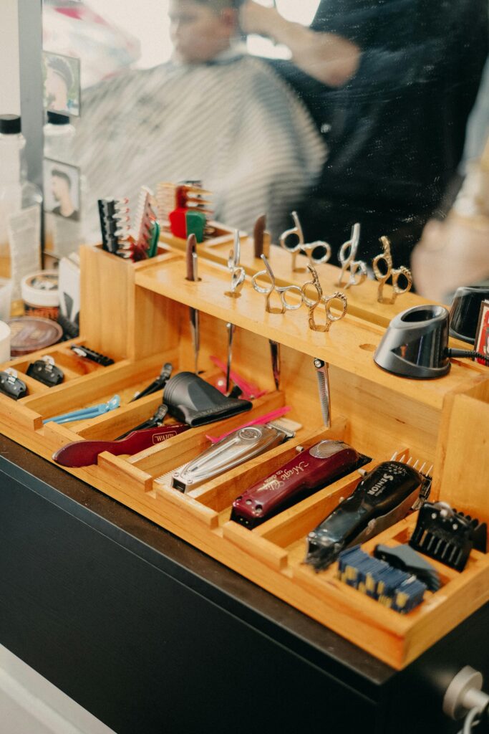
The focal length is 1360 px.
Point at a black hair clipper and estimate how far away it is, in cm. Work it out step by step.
Location: (368, 511)
Edge pixels: (305, 559), (418, 471)
Span in the image = sqrt((418 - 305)^2 + (559 - 471)^2) = 143 px
Actual span ≈ 12.9 cm
Distance = focal length * actual span / span in the image = 1360 * 12.9 / 143 = 122.7 cm
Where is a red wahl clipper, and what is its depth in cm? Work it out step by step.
Location: (296, 481)
Edge pixels: (231, 517), (353, 449)
Span in the image = sqrt((353 - 231)^2 + (517 - 449)^2) = 140 px
Actual span ≈ 13.1 cm
Distance = focal length * actual span / span in the image = 1360 * 13.1 / 140 = 127.3 cm
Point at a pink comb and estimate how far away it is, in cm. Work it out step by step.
Location: (253, 422)
Edge pixels: (209, 439), (291, 407)
Span in the image = sqrt((291 - 209)^2 + (439 - 407)^2) = 88 px
Actual span ≈ 9.2 cm
Distance = focal length * actual span / span in the image = 1360 * 9.2 / 88 = 142.2 cm
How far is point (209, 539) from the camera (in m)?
1.226
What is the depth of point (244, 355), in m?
1.497
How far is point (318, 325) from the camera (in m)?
1.315
